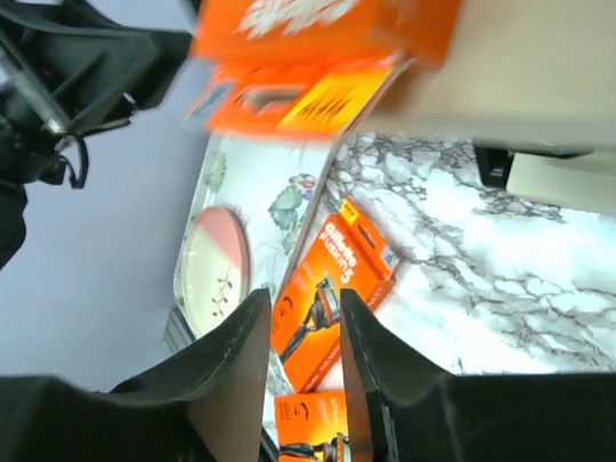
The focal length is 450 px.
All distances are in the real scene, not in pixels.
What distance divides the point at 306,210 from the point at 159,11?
0.38 meters

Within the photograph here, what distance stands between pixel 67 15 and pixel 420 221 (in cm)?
32.1

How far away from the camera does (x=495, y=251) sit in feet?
1.11

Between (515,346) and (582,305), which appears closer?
(582,305)

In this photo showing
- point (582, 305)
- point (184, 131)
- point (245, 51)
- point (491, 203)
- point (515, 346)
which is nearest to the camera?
point (245, 51)

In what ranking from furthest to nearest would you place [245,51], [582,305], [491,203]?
[491,203], [582,305], [245,51]

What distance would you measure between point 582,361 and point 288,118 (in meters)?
0.27

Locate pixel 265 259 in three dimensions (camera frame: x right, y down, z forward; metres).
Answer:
(-0.056, 0.037, 0.588)

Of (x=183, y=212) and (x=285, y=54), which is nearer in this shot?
(x=285, y=54)

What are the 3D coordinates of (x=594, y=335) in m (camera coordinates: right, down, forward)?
(0.184, 0.067, 0.277)

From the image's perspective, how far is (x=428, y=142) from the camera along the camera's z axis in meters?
0.40

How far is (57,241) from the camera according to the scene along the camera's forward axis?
2.304 feet

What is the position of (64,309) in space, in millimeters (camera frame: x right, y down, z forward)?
(-404, 131, 749)

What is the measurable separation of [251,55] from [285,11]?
17mm

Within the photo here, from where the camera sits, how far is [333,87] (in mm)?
108

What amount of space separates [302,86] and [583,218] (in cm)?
25.5

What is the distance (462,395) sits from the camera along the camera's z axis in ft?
0.11

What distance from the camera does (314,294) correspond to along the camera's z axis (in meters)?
0.47

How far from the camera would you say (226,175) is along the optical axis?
27.64 inches

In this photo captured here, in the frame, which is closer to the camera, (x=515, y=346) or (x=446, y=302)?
(x=515, y=346)

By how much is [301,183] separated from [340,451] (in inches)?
11.65

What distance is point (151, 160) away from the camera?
2.382ft

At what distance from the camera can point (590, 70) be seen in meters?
0.08
